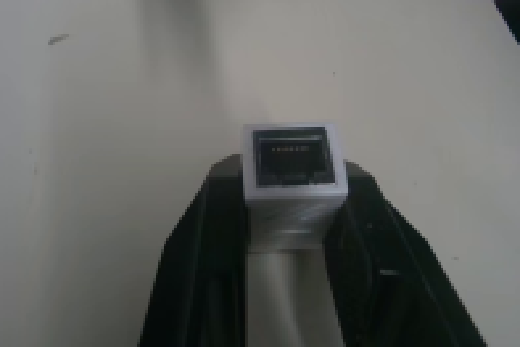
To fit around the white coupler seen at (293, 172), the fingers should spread 21 millimetres.
